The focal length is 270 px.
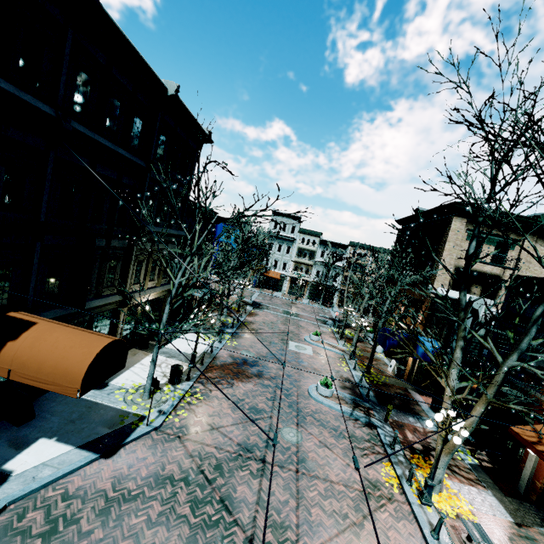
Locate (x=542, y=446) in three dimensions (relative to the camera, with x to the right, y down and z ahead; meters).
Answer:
(9.84, 6.35, 9.89)

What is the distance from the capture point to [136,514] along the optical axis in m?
7.54

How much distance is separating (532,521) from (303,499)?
358 inches

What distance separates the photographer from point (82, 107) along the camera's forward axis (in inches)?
383

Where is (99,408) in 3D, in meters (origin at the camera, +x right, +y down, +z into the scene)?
(-6.94, 5.50, 10.97)

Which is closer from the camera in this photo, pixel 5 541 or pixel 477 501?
pixel 5 541

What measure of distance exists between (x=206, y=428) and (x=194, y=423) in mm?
571

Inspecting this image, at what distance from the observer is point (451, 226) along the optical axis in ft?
65.2

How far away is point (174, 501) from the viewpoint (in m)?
8.12

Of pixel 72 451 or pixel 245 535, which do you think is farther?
pixel 72 451

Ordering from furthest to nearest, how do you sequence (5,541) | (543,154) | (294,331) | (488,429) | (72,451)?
1. (294,331)
2. (488,429)
3. (72,451)
4. (543,154)
5. (5,541)

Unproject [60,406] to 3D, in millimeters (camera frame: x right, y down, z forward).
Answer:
(-8215, 5239, 10578)

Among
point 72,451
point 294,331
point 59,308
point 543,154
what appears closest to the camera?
point 543,154

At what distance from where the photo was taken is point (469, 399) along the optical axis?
2091 cm

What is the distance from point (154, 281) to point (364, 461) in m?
14.6

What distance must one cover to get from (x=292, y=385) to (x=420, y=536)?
886cm

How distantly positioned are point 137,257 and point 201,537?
11989mm

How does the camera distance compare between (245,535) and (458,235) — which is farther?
(458,235)

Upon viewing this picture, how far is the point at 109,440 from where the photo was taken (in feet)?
31.3

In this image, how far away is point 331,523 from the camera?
8.60 metres

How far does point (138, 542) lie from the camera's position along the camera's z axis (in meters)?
6.91

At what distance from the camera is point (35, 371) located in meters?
7.08

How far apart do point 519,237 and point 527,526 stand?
1752cm
